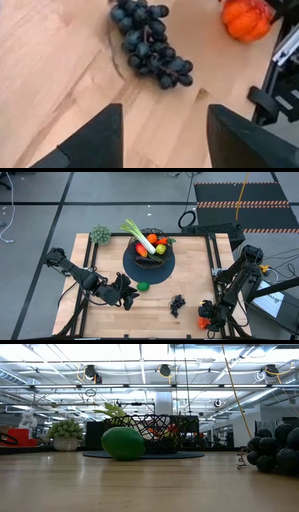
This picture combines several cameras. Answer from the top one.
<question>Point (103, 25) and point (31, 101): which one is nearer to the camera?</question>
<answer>point (31, 101)</answer>
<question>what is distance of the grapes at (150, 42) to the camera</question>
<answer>about 0.428 meters</answer>
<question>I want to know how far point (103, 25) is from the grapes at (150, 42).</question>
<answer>about 0.066 meters</answer>
